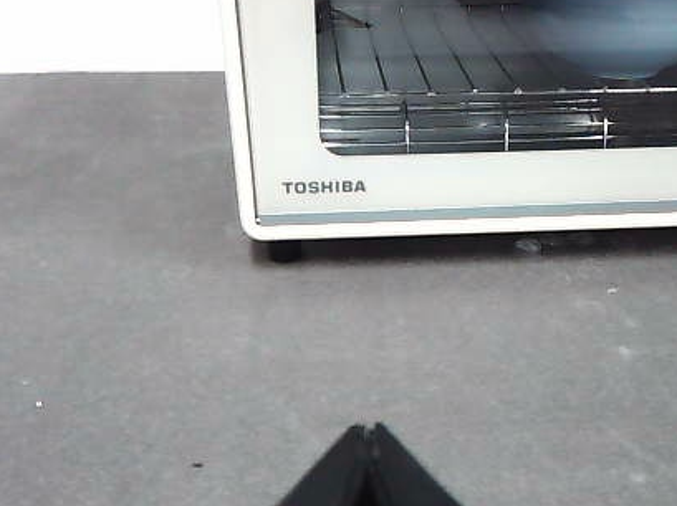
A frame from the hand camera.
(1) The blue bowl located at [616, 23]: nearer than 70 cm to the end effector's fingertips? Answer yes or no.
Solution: Yes.
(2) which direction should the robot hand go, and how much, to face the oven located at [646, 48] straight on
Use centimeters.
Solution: The offset is 12.9 cm to the right and 5.7 cm up.
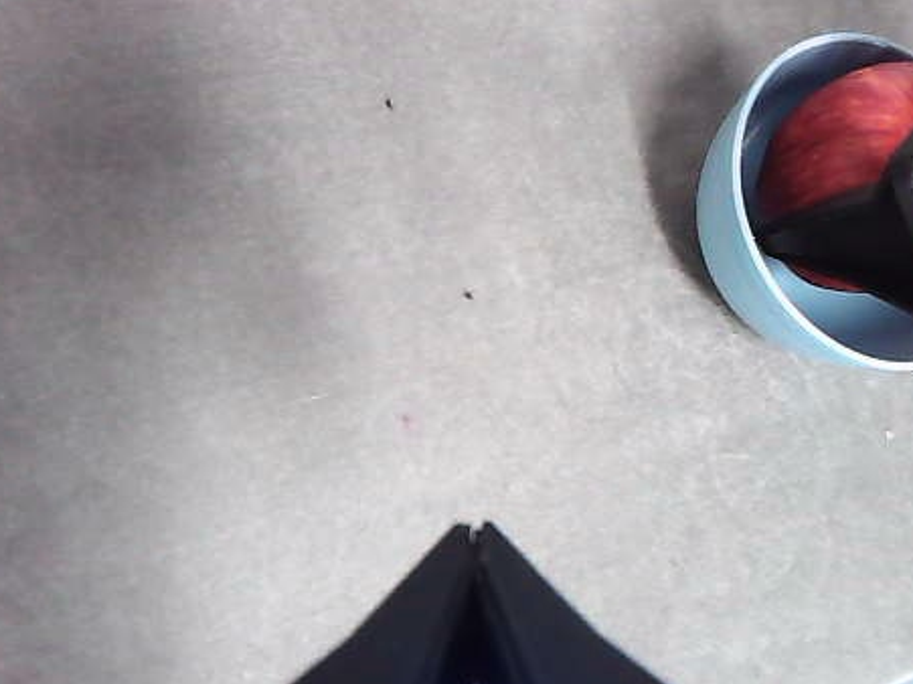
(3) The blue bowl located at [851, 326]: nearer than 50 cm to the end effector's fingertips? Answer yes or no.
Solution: Yes.
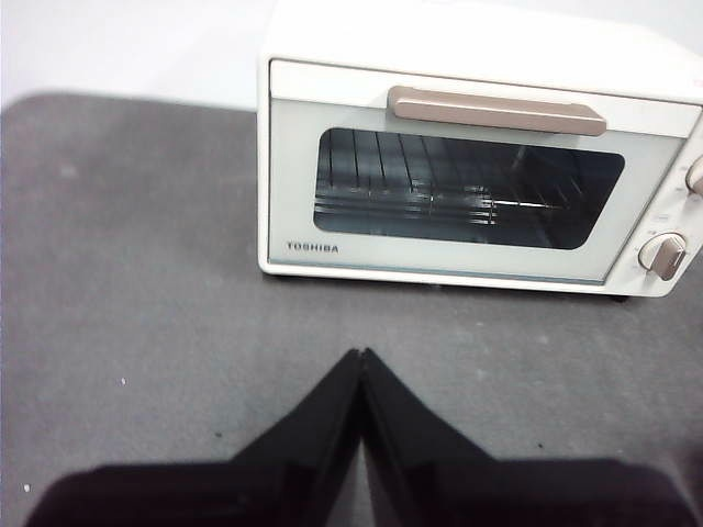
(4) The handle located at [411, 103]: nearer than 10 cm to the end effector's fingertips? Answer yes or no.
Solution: No.
